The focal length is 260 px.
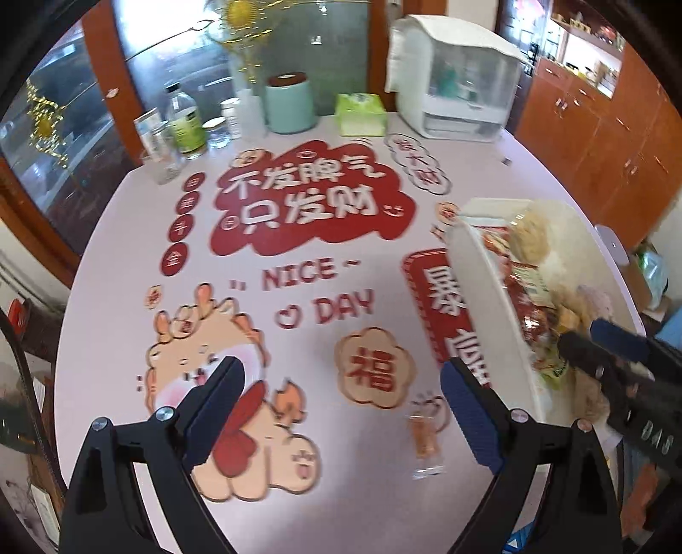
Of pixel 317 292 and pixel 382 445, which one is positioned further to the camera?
pixel 317 292

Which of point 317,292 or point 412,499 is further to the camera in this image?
point 317,292

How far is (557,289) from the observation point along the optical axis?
0.881 feet

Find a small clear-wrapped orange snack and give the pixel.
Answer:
(426,439)

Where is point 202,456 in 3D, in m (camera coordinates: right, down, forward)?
(-0.046, 0.056, 0.066)

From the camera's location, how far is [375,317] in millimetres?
295

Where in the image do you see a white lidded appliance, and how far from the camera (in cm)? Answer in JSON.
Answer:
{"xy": [452, 76], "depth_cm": 36.9}

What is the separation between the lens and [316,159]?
45.3 cm

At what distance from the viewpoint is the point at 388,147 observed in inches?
18.72

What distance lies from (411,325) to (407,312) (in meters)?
0.017

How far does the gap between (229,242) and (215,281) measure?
0.066 m

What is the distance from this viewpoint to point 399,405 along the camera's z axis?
0.246 meters

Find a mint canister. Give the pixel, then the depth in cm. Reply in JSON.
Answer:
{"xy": [290, 102], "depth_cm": 44.6}

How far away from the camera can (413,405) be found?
0.804 feet

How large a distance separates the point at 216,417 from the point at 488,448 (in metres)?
0.096

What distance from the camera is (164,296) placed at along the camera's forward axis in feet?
1.031

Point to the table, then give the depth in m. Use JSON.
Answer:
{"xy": [298, 298], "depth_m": 0.310}

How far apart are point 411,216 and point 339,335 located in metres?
0.213

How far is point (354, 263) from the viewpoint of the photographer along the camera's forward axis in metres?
0.332

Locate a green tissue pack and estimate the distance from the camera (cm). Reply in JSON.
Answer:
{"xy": [360, 115], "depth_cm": 45.6}

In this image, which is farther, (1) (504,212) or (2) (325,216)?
(2) (325,216)

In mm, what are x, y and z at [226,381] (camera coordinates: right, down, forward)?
(-46, 38, 95)
